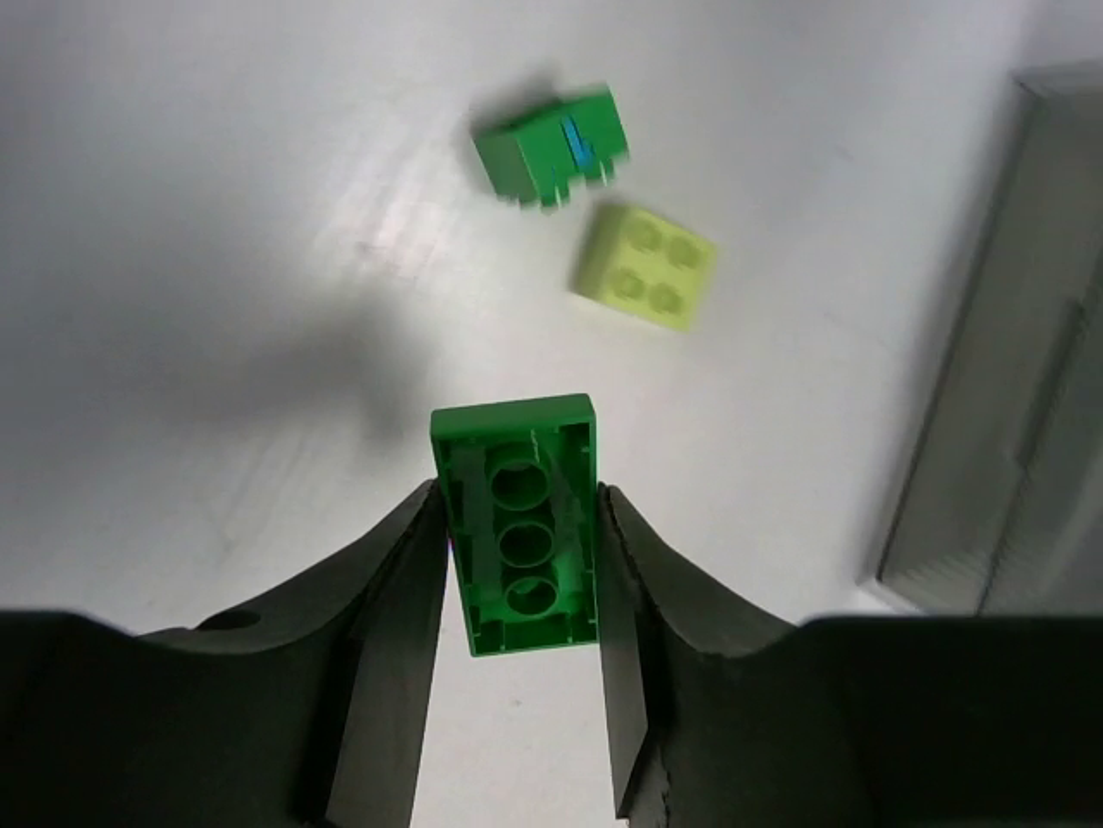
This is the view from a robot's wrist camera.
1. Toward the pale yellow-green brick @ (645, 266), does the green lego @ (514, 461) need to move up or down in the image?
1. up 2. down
1
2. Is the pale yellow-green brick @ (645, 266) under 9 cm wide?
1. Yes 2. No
1
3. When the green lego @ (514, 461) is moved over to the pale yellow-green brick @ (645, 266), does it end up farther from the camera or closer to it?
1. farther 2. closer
1
